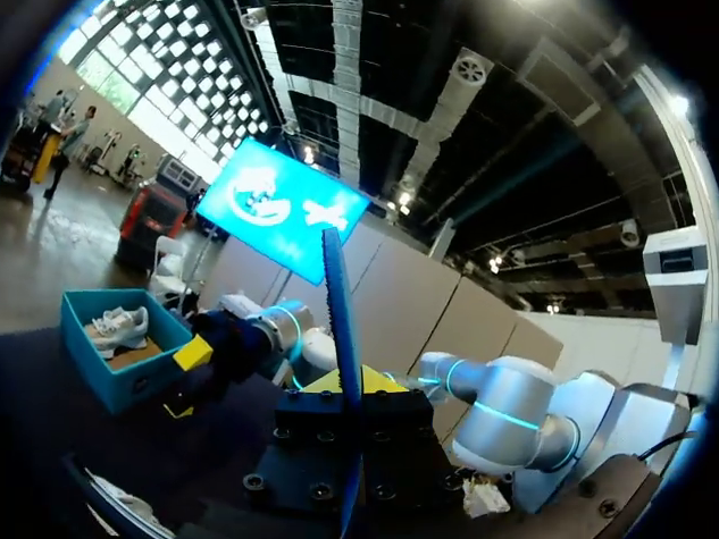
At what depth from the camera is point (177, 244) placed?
189.5cm

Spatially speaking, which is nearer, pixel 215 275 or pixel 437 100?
pixel 215 275

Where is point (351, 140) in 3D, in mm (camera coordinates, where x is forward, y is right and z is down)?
(5627, -202, -3379)

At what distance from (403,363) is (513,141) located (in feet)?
14.198

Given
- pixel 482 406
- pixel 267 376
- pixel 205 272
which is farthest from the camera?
pixel 205 272

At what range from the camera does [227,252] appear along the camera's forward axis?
237.6 centimetres

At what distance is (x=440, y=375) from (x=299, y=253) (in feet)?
3.706

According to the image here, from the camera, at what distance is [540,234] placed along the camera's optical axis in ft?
15.729

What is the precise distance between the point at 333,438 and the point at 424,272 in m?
2.120

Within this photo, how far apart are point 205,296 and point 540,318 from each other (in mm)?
4377

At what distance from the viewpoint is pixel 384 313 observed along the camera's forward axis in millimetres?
2102

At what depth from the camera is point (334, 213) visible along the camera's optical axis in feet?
4.787

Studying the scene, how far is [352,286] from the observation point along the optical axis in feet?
7.190

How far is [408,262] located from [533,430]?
77.13 inches

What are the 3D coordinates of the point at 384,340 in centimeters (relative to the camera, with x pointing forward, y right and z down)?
(206.5, 22.3, 63.5)

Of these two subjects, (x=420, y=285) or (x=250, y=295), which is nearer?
(x=420, y=285)

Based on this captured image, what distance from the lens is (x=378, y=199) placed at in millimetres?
7615

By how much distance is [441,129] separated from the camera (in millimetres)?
3945

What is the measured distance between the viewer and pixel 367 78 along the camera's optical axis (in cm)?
364.6

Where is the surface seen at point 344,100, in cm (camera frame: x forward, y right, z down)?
(430.9, -31.4, -370.7)

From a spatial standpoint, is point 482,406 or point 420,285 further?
point 420,285

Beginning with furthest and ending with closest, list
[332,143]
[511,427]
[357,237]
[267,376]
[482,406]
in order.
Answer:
[332,143], [357,237], [267,376], [482,406], [511,427]

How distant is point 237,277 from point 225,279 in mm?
167
